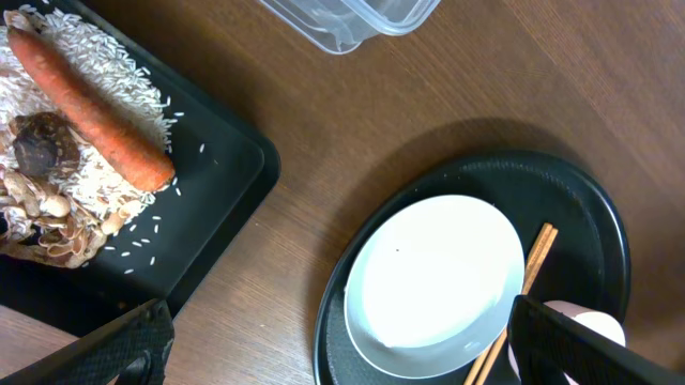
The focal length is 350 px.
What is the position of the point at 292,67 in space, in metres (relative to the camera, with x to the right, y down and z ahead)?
(-0.040, -0.099, 0.273)

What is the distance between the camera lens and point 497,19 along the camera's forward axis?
0.308 metres

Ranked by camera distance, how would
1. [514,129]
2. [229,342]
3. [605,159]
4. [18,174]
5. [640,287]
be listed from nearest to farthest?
1. [18,174]
2. [229,342]
3. [514,129]
4. [605,159]
5. [640,287]

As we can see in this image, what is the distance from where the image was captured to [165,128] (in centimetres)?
25.5

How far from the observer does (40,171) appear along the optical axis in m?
0.216

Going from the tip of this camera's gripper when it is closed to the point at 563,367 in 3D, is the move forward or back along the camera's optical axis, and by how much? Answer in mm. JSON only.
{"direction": "back", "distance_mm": 21}

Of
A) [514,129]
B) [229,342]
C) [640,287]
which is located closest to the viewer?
[229,342]

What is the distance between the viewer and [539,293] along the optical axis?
38.3 cm

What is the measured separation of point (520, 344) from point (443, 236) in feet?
0.816

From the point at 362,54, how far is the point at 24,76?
0.763 feet

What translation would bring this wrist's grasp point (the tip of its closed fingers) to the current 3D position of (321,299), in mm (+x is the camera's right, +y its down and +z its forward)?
(-19, 61, 215)

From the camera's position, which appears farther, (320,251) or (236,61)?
(320,251)

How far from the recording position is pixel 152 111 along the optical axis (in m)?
0.248

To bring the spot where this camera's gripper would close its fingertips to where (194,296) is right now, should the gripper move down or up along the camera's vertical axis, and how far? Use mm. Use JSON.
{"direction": "down", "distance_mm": 53}

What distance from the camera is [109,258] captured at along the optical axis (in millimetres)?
266

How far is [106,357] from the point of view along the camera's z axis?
2.75 inches

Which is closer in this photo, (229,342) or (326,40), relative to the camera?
(326,40)

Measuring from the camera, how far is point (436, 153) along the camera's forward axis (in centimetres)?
32.0

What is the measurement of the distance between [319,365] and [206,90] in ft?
0.857

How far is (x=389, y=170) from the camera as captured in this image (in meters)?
0.312

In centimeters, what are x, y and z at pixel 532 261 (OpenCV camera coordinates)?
(20.0, 7.2, 36.6)

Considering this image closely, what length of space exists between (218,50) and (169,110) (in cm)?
5.7

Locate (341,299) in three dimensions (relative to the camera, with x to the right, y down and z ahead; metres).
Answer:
(-0.001, 0.099, 0.324)

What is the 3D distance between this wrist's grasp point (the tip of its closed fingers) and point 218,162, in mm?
210

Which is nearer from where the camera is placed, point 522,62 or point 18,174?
point 18,174

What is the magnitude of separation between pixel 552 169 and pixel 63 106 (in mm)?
407

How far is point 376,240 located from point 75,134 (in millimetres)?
237
